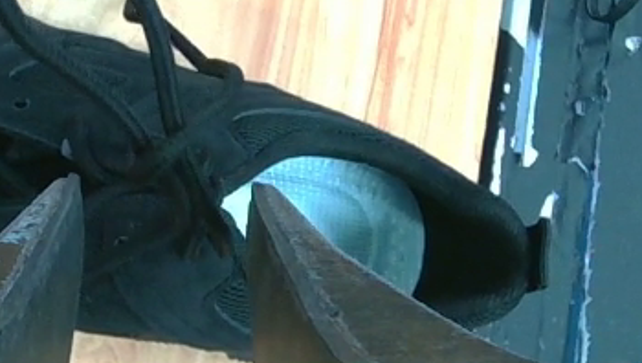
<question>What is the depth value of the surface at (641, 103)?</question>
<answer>45.3 centimeters</answer>
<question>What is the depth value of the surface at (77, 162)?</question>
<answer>18.2 centimeters</answer>
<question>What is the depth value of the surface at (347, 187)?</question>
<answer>27.5 centimeters</answer>
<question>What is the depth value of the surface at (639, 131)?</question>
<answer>45.1 centimeters</answer>
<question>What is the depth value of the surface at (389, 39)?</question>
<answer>36.2 centimeters</answer>
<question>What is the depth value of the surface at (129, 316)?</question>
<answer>19.9 centimeters</answer>
